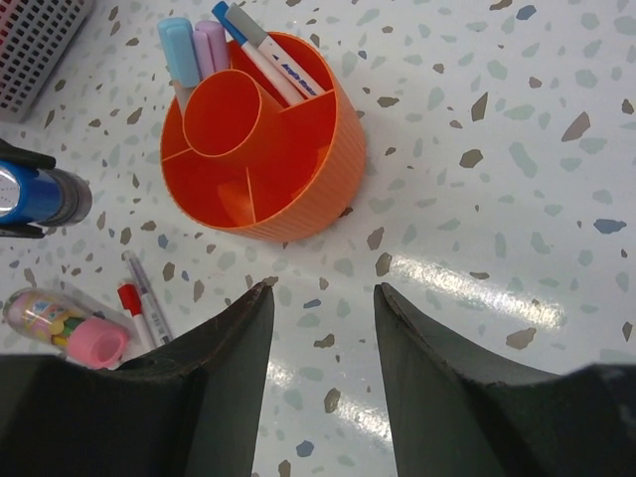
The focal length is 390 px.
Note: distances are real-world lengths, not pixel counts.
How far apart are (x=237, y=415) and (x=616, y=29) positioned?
0.39 m

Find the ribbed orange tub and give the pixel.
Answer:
(298,194)

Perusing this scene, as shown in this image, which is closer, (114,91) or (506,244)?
(506,244)

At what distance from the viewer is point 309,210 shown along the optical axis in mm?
272

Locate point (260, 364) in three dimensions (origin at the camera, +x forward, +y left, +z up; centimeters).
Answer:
(12.2, 2.0, -3.7)

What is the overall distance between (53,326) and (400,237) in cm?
33.5

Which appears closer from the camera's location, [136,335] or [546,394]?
[546,394]

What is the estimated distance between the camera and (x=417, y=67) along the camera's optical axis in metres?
0.35

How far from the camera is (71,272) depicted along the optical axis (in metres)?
0.43

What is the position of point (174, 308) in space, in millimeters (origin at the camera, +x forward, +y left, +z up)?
(381, 148, -63)

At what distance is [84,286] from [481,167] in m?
0.41

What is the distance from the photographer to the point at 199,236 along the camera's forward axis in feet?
1.27

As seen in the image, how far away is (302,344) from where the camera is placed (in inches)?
13.21

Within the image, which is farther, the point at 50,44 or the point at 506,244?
the point at 50,44

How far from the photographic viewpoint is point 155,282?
393 mm

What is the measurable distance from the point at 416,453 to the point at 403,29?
37.2 cm

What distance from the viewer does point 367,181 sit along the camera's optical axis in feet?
1.13

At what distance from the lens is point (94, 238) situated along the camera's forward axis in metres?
0.43
